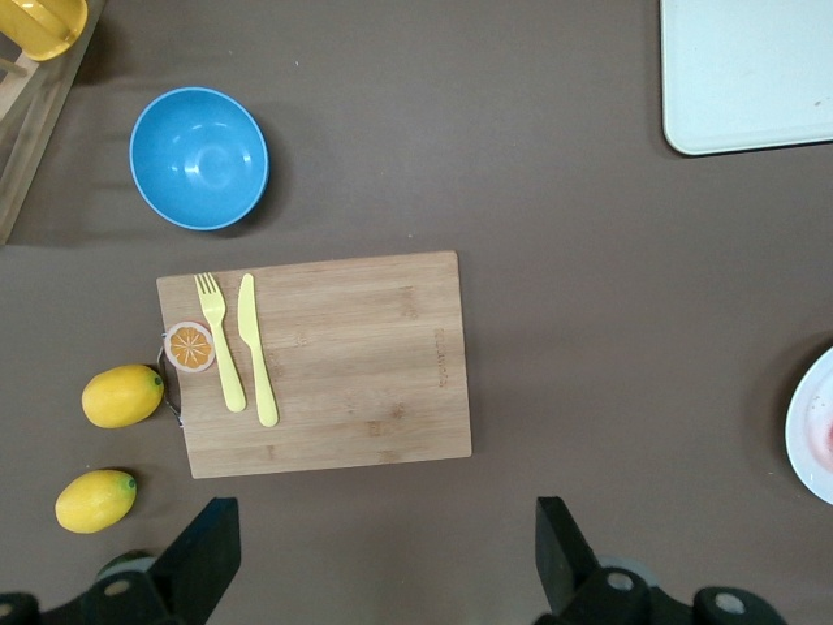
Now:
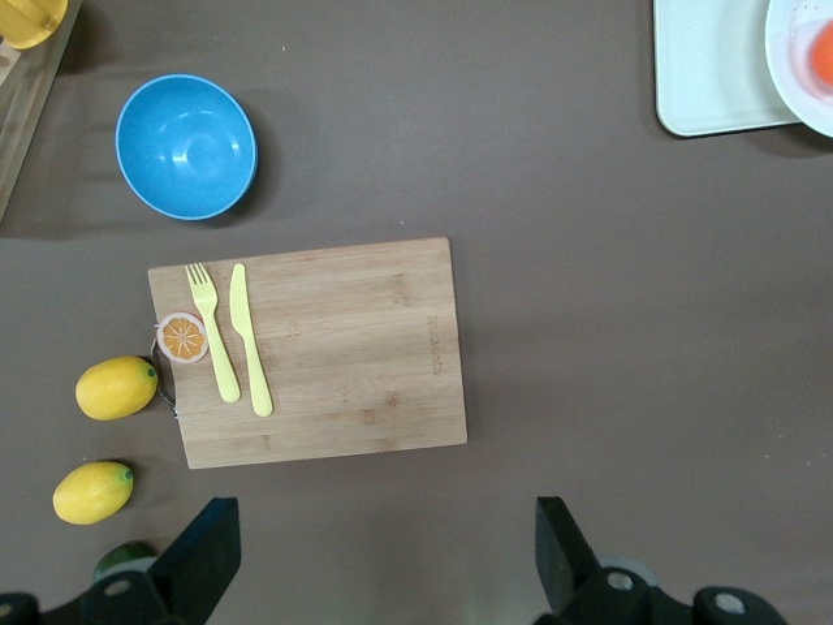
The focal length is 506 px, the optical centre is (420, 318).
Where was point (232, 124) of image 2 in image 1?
[244, 136]
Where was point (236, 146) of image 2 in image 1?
[248, 158]
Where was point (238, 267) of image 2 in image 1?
[247, 277]
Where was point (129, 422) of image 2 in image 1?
[134, 430]
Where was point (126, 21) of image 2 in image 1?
[143, 34]
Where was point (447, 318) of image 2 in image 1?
[453, 331]
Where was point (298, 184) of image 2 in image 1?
[308, 196]
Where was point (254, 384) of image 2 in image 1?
[260, 394]
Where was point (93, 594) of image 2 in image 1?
on the gripper
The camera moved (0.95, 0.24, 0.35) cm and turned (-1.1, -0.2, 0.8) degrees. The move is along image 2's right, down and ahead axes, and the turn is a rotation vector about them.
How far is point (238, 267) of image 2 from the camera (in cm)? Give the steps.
Match in image 1: (247, 277)
Lens distortion: small
Without the rotation = (247, 277) rotated by (1.1, 0.2, -0.8) degrees = (248, 270)
Shift in x = 248 - 238 = 10 px
Pixels from centre = 248 - 420 = -172 px
Depth = (focal length × move right - pixels from centre × move ahead) / shift = (506 × 0.95 - (-172) × 0.35) / 10 = (480.7 - (-60.2)) / 10 = 540.9 / 10 = 54.1 cm
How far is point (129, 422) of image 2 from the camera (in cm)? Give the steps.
Match in image 1: (134, 430)
Lens distortion: small
Without the rotation = (134, 430) rotated by (1.1, 0.2, -0.8) degrees = (139, 424)
Shift in x = 139 - 129 = 10 px
Pixels from centre = 139 - 420 = -281 px
Depth = (focal length × move right - pixels from centre × move ahead) / shift = (506 × 0.95 - (-281) × 0.35) / 10 = (480.7 - (-98.35)) / 10 = 579.05 / 10 = 57.9 cm
